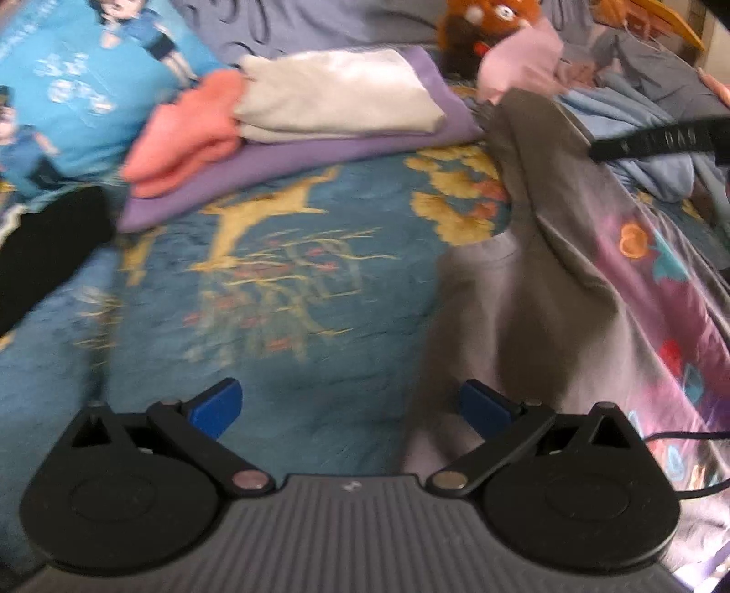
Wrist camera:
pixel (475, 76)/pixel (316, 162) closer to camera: pixel (316, 162)
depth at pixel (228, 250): 25 cm
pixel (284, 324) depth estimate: 21 cm
